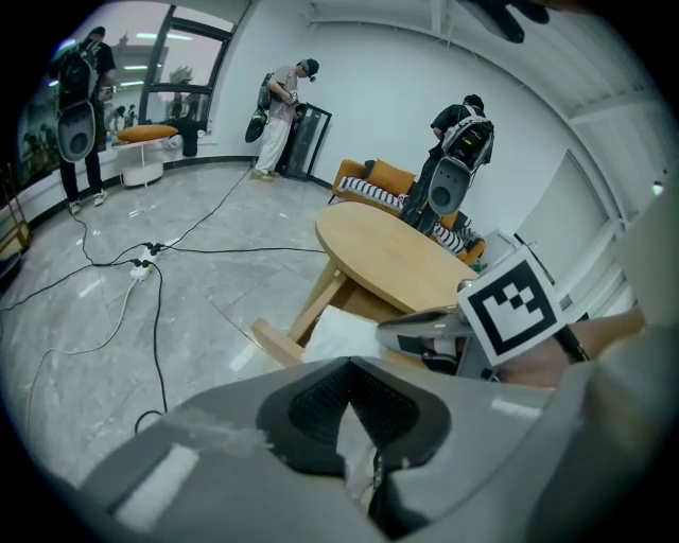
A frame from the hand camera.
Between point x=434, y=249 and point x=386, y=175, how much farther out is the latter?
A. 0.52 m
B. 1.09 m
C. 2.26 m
B. 1.09 m
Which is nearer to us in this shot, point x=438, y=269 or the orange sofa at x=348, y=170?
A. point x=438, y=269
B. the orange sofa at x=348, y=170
A. point x=438, y=269
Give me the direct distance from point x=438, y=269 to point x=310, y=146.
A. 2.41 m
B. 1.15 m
A. 2.41 m
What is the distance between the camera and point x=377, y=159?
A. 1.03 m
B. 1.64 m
B. 1.64 m
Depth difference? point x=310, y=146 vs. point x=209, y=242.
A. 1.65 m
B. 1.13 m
B. 1.13 m
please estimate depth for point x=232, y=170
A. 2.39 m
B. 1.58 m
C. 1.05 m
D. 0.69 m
B. 1.58 m
